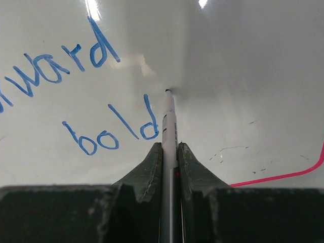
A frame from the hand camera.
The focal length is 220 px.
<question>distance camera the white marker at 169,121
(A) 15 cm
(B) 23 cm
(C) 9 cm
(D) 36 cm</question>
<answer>(A) 15 cm</answer>
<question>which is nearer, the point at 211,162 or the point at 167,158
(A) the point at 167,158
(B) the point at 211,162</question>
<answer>(A) the point at 167,158</answer>
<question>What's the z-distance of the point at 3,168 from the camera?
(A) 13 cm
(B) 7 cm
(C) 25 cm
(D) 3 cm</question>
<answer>(C) 25 cm</answer>
